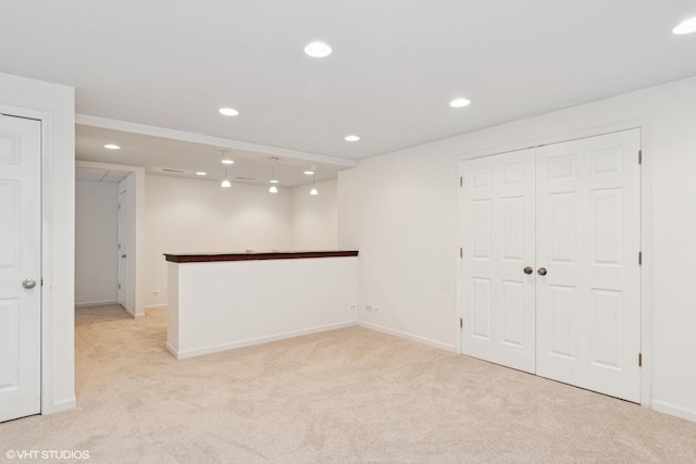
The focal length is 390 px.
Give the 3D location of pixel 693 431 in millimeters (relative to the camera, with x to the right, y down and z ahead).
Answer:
(2322, 1345, 2627)

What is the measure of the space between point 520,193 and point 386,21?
240 centimetres

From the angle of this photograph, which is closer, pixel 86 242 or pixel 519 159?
pixel 519 159

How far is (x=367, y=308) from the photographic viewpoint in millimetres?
5629

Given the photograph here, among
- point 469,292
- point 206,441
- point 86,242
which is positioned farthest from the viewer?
point 86,242

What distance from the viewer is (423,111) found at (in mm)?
3555

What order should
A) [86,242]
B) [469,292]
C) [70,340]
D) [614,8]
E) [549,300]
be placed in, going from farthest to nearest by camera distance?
[86,242], [469,292], [549,300], [70,340], [614,8]

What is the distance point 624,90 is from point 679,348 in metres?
1.99

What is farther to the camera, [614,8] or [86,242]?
[86,242]

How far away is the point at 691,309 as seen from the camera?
9.26 ft

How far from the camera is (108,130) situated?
12.5 feet

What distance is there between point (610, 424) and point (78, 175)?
767 cm

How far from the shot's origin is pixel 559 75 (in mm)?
2766

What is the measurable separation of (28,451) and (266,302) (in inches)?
107

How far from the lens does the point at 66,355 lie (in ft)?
9.78

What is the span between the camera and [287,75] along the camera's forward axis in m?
2.78

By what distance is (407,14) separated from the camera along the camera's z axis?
201cm

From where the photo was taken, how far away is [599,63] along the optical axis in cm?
258

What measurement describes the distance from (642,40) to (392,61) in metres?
1.45

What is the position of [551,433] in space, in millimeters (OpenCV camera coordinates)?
(1356, 1338, 2598)

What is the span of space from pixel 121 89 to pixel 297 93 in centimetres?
136

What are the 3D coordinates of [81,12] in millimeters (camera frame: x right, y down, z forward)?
(-1369, -1127, 2004)

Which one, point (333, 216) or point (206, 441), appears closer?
point (206, 441)
